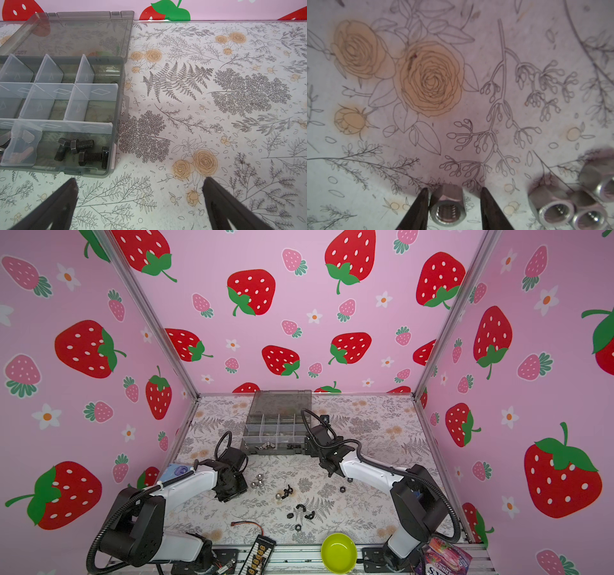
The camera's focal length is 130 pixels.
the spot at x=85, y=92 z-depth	22.6 cm
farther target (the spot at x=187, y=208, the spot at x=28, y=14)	The spot at x=28, y=14
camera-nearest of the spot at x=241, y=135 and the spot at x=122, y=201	The spot at x=122, y=201
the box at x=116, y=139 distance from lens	19.8 cm
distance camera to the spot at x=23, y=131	18.7 cm
